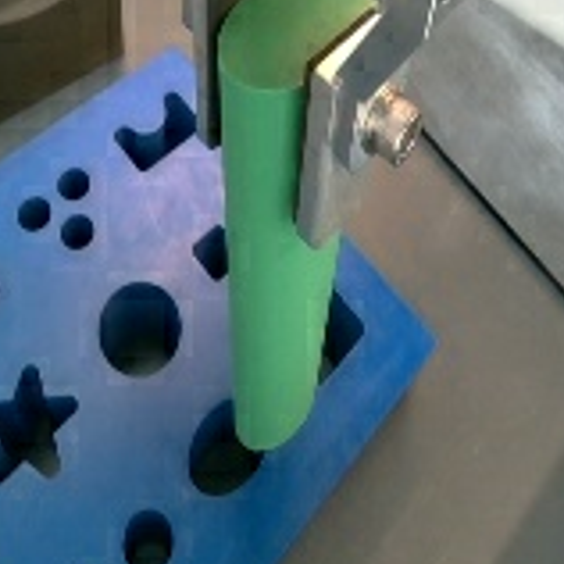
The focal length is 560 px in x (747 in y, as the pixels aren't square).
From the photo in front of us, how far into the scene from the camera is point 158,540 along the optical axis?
27.8 cm

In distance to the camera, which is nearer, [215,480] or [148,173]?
[215,480]

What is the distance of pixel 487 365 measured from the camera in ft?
1.241

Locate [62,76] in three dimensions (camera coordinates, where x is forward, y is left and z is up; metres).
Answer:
(0.408, 0.165, 0.116)

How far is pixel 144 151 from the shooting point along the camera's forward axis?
13.93 inches

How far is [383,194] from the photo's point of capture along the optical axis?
425 mm

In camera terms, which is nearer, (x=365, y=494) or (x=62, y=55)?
(x=365, y=494)

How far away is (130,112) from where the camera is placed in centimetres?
34.9

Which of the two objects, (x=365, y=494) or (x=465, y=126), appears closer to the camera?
(x=365, y=494)

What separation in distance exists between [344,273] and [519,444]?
5.53 inches

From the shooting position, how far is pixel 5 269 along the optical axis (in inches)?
11.35

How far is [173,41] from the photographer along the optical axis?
1.488ft

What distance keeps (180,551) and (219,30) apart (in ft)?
0.598

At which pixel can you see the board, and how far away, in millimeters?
[8,315], 278 millimeters

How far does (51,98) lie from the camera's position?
1.337 ft

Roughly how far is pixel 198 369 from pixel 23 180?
13.5 centimetres

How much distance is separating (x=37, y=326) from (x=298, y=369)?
0.152 m

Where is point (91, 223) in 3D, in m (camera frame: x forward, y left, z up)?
(0.312, 0.109, 0.025)
